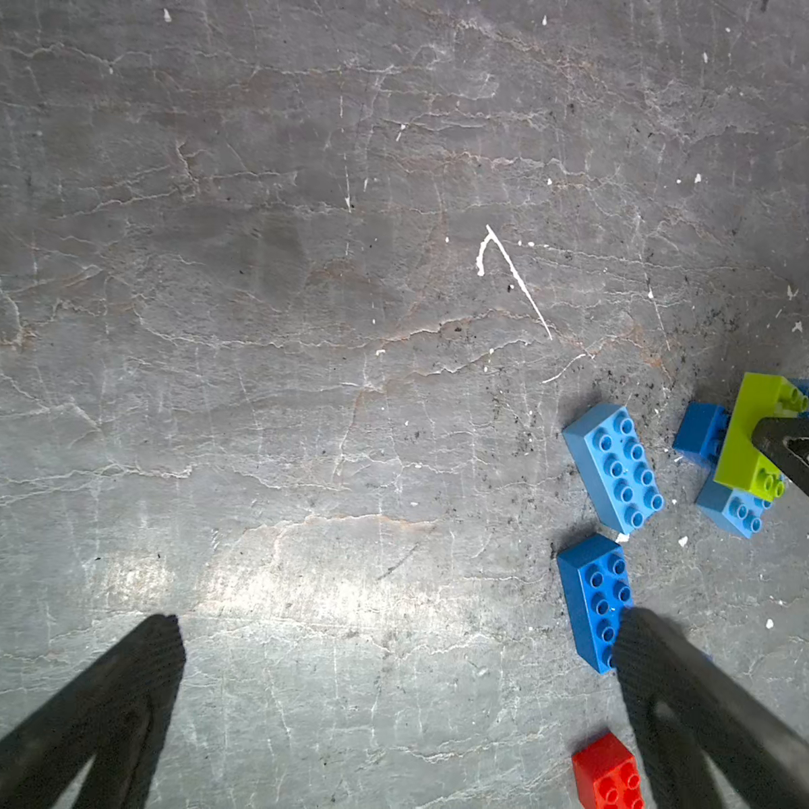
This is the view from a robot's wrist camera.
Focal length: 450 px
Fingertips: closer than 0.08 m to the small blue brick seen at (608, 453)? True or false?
False
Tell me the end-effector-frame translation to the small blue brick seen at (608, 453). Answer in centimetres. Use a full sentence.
Using the gripper's own axes, the move from the fingertips to the small blue brick seen at (608, 453) is 11.7 cm right, 5.5 cm down and 14.5 cm forward.
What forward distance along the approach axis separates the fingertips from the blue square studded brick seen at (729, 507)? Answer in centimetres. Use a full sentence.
Ignoring sideways offset, the blue square studded brick seen at (729, 507) is ahead of the fingertips along the approach axis by 16.0 cm.
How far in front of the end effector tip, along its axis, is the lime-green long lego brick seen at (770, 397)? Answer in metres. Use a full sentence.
Only counting the approach direction, the lime-green long lego brick seen at (770, 397) is forward of the fingertip plane by 0.158 m.
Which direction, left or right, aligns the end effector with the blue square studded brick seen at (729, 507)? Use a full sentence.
Relative to the gripper, the blue square studded brick seen at (729, 507) is on the right.
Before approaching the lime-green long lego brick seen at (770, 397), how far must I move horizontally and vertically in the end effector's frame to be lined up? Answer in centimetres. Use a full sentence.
The sideways and vertical offset from the gripper's axis to the lime-green long lego brick seen at (770, 397) is 20.7 cm right and 3.0 cm down.
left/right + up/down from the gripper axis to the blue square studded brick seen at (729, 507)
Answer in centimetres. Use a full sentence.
The sideways and vertical offset from the gripper's axis to the blue square studded brick seen at (729, 507) is 21.0 cm right and 10.4 cm down.
